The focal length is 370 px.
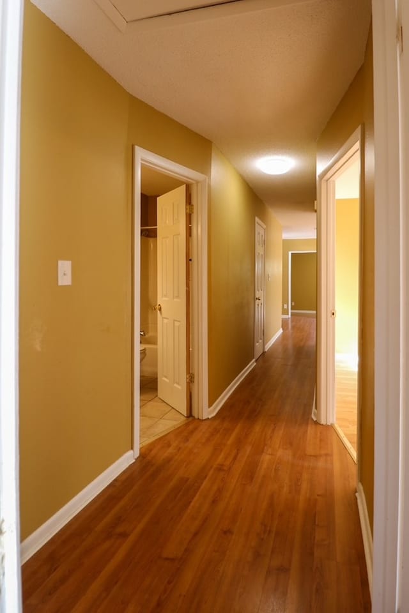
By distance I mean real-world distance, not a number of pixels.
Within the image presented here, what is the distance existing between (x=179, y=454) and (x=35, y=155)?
200cm

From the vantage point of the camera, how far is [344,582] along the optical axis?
4.80 feet

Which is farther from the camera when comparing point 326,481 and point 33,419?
point 326,481

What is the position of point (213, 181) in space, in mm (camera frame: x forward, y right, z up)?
(3316, 82, 1105)

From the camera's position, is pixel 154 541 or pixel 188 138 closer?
pixel 154 541

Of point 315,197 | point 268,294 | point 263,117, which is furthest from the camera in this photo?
point 268,294

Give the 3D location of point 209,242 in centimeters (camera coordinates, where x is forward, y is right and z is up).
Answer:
(320, 5, 54)

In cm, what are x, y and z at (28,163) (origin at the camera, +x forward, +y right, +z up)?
(155, -73, 59)

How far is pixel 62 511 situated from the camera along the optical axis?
1800 mm

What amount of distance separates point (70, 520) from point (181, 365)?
161cm

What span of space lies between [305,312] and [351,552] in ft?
34.3

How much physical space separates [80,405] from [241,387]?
253cm

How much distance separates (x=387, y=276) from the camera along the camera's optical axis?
803mm

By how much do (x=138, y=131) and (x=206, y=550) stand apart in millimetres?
2381

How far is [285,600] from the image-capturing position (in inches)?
54.4

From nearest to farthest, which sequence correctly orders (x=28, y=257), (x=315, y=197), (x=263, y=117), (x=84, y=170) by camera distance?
(x=28, y=257)
(x=84, y=170)
(x=263, y=117)
(x=315, y=197)

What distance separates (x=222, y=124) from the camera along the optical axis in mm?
2871

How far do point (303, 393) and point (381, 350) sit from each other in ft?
11.1

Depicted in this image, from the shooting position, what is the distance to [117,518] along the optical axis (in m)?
1.86

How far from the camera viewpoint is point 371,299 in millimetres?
1746

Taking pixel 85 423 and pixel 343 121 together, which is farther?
pixel 343 121

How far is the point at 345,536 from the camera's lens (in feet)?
5.69

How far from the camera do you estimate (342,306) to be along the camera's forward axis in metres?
5.64
